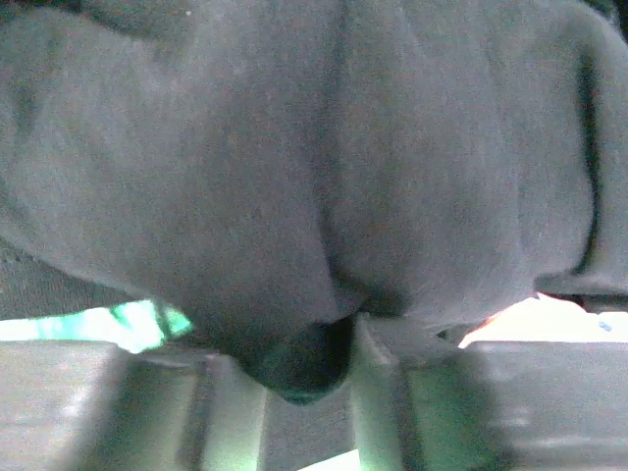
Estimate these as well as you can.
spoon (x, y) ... No spoon visible
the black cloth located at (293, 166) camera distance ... 8.7 cm
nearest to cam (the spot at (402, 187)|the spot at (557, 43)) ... The spot at (402, 187)
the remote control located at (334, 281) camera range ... Not in view
